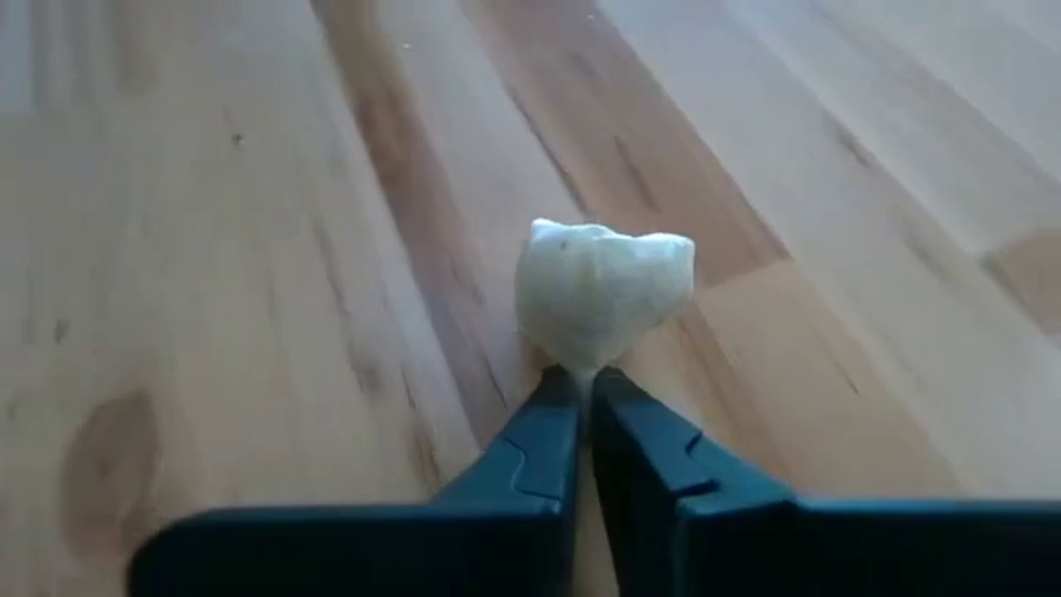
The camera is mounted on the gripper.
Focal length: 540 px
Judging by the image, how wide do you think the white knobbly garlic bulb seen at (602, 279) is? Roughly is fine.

roughly 3 centimeters

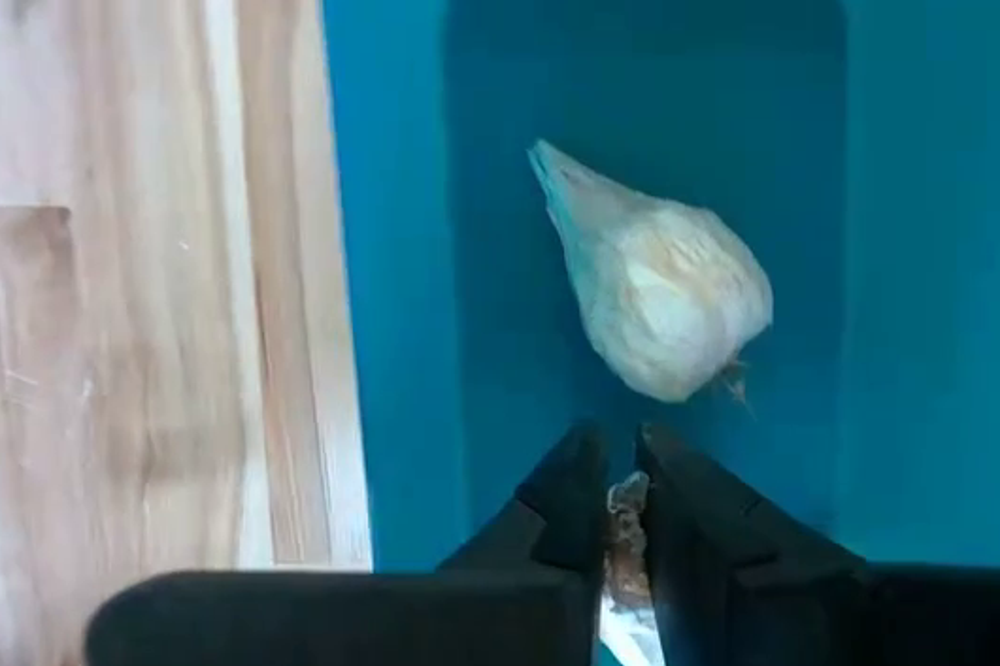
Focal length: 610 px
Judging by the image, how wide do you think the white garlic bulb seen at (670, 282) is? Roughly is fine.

roughly 3 centimeters

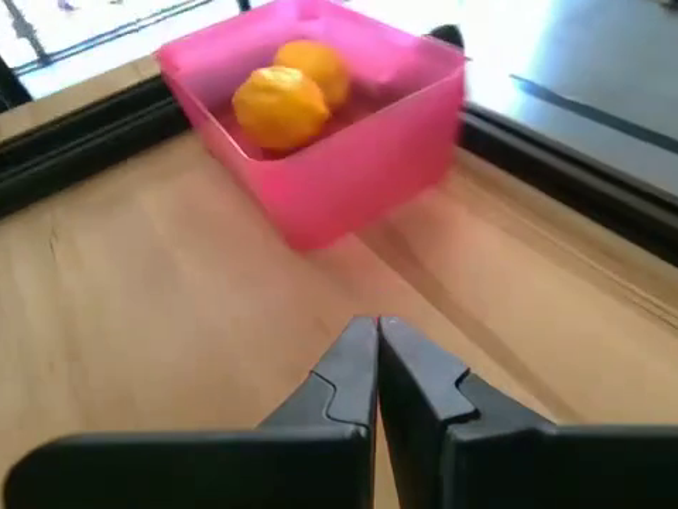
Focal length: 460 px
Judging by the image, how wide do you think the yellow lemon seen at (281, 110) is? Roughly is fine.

roughly 5 centimeters

